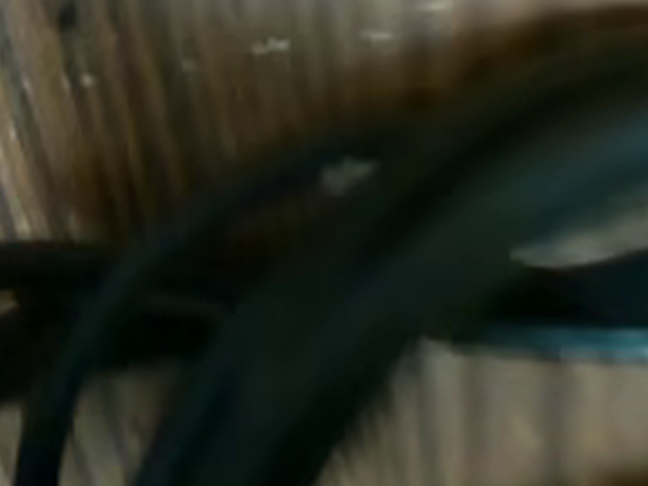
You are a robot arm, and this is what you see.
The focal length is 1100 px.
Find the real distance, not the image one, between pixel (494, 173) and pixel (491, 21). 0.8 inches.
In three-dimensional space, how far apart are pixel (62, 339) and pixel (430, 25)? 1.7 inches.
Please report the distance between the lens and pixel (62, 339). 3.9 inches.
